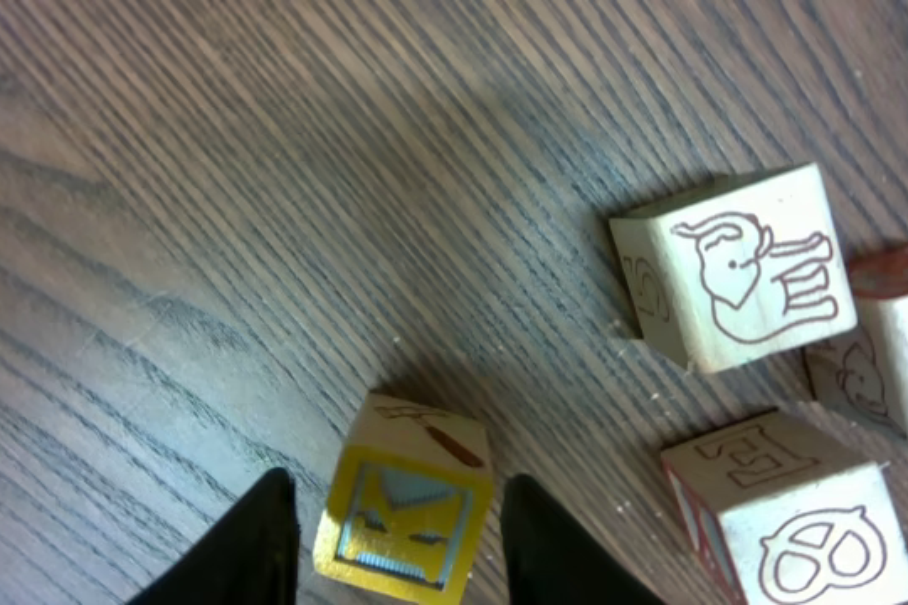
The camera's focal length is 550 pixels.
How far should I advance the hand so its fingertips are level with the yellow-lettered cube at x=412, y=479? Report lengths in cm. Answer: 0.7cm.
